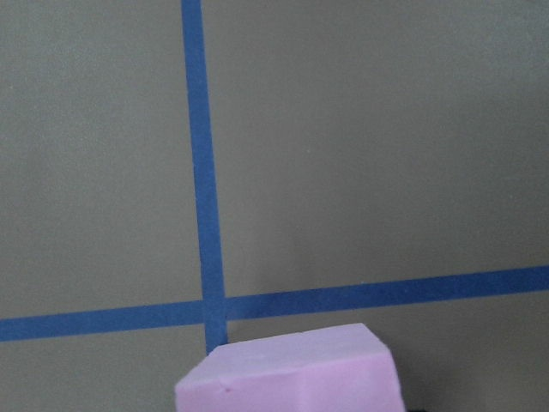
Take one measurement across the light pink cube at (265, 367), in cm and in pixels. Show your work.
Physical span ≈ 6.4 cm
Opposite edges: (195, 367), (395, 367)
Apparent span = 395 − 195 = 200 px
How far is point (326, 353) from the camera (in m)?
0.12
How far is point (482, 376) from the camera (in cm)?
16.4
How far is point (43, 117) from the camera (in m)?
0.20
